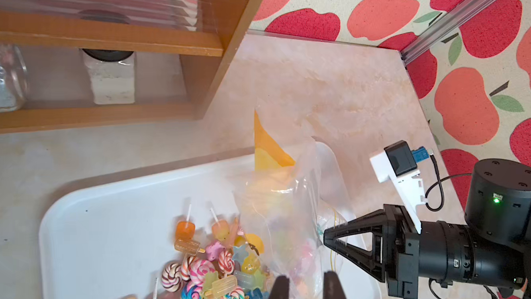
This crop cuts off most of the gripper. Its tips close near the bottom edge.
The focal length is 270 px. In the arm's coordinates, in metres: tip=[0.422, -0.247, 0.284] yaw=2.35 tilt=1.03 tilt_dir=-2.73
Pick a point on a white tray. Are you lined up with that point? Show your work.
White tray: at (107, 227)
Going straight down, the gripper lands at: (183, 279)
Gap right in the image ≈ -0.082 m
Gap up in the image ≈ 0.046 m
Image right, in the arm's axes = (cos(yaw), sin(yaw)) = (cos(2.35), sin(2.35)) = (-0.703, 0.711)
Image up, in the arm's axes = (-sin(yaw), cos(yaw)) = (-0.711, -0.703)
Move = gap right × image right + gap up × image up = -0.082 × (-0.703, 0.711) + 0.046 × (-0.711, -0.703) = (0.025, -0.091) m
Target = tip + move = (0.422, -0.247) + (0.025, -0.091) = (0.447, -0.338) m
Length of the move = √(0.025² + (-0.091)²) = 0.094 m
Lined up (within 0.02 m)? 0.094 ≥ 0.02, so no
